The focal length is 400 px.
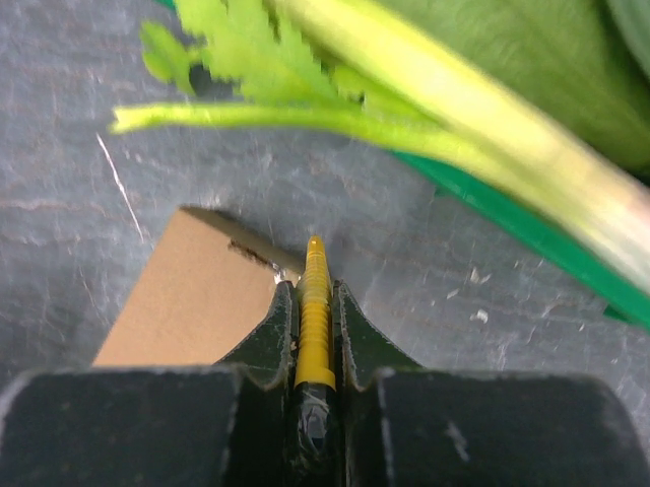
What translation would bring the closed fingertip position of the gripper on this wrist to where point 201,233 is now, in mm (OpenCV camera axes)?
(-55, -23, 36)

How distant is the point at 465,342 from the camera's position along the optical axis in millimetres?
244

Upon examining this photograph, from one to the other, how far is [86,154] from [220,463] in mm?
246

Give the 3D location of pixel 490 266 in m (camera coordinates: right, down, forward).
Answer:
(0.102, 0.014, 0.241)

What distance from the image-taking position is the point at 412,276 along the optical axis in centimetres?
24.1

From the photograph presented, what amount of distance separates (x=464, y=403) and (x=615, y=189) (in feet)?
0.588

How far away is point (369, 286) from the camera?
24.1cm

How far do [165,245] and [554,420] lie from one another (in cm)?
18.1

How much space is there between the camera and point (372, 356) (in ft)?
0.272

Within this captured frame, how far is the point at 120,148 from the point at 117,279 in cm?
7.8

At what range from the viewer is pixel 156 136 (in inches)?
9.22

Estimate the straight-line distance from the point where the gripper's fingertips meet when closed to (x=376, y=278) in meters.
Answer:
0.098

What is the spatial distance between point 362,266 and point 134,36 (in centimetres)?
19.1

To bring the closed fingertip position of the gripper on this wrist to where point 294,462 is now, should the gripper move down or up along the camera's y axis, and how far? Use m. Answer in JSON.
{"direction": "down", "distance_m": 0.024}

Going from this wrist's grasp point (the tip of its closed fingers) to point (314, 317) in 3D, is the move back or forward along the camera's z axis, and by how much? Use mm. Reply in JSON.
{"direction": "back", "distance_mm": 36}

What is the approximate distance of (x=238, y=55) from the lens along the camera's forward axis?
14.5 cm

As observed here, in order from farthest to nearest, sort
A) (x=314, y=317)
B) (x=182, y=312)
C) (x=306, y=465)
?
(x=182, y=312) > (x=314, y=317) > (x=306, y=465)

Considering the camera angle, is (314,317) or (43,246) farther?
(43,246)

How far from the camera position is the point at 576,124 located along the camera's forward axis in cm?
17.5

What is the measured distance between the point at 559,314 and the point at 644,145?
0.358ft

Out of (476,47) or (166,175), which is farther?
(166,175)

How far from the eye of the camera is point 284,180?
0.237 meters

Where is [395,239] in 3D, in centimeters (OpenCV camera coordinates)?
(4.4, -0.2, 23.9)

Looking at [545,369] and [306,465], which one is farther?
[545,369]

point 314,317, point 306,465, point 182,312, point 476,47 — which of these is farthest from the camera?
point 182,312

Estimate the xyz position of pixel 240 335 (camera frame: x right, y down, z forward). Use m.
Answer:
(-0.040, 0.044, 0.190)

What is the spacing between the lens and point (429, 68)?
14.5cm
